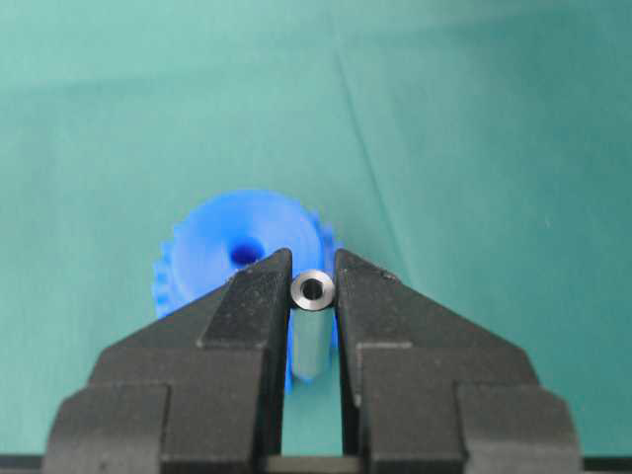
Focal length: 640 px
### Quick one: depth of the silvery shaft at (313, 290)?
14.3 cm.

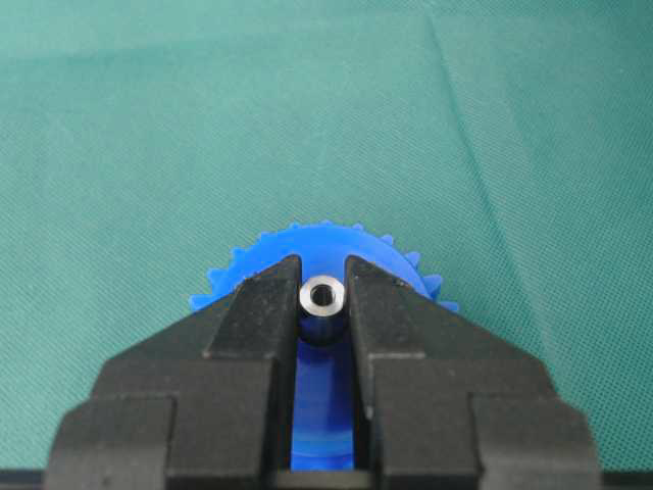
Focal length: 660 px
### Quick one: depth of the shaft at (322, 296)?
14.4 cm.

